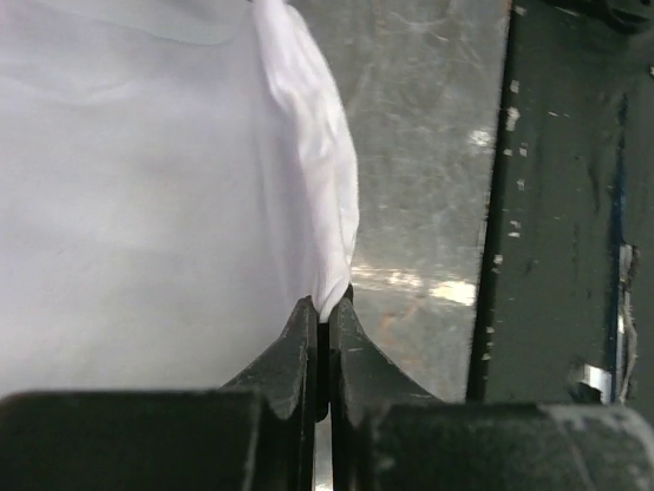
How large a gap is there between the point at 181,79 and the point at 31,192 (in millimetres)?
74

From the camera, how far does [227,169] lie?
0.19m

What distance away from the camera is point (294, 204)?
0.18 m

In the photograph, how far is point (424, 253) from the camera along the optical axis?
205mm

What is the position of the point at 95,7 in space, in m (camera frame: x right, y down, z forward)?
(-0.096, -0.099, 0.193)

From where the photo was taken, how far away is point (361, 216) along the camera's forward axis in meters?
0.20

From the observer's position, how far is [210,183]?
187 mm

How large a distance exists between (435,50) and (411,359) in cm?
15.0

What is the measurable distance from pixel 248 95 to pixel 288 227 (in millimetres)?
60

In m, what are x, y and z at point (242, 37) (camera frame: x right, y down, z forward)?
(-0.037, -0.090, 0.201)

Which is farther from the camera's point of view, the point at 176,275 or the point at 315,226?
the point at 176,275

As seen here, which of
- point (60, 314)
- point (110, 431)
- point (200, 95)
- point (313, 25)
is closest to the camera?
point (110, 431)

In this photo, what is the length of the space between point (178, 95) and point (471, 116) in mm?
135

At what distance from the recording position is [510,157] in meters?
0.22

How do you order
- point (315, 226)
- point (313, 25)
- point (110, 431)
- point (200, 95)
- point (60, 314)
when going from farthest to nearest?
point (313, 25), point (200, 95), point (60, 314), point (315, 226), point (110, 431)

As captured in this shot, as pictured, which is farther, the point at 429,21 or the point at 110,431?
the point at 429,21

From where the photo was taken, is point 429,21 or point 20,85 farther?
point 429,21

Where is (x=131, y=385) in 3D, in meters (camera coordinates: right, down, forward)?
(-0.072, 0.051, 0.169)

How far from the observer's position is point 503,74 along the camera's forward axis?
0.759 ft

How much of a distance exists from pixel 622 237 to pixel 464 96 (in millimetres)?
101

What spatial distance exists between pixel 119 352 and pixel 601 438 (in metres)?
0.17

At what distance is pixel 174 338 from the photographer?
0.569ft

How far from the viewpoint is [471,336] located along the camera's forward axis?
19.9 centimetres
